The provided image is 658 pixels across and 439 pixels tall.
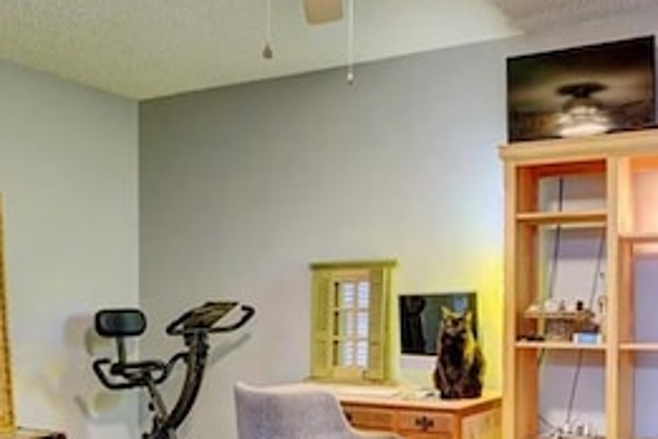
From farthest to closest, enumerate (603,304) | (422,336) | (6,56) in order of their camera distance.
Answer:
1. (6,56)
2. (422,336)
3. (603,304)

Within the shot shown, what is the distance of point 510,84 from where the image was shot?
3.64 metres

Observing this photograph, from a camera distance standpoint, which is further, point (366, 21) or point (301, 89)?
point (301, 89)

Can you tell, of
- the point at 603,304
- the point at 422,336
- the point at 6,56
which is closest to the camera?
the point at 603,304

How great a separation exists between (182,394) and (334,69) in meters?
2.13

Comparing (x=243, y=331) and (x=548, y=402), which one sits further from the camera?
(x=243, y=331)

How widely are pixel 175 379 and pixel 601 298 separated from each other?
2.88 metres

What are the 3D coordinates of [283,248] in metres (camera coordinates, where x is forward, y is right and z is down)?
(4.63, -0.25, 0.19)

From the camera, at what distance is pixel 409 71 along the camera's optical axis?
165 inches

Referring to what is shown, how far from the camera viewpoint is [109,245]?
515 centimetres

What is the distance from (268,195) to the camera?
15.5ft

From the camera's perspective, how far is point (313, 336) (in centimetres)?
436

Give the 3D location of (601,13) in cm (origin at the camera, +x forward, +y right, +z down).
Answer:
(351, 133, -99)

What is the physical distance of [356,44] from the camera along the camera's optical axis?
4.07 meters

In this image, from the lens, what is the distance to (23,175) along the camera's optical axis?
472 cm

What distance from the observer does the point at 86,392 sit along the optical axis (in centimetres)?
487

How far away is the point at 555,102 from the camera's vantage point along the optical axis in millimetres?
3475

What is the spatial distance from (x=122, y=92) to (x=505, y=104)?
2642mm

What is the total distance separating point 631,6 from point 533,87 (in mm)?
582

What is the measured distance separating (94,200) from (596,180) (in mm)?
3195

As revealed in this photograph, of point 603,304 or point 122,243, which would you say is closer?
point 603,304

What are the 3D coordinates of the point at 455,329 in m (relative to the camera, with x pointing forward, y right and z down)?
(3.43, 0.61, 0.53)

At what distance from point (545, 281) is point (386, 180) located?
112 cm
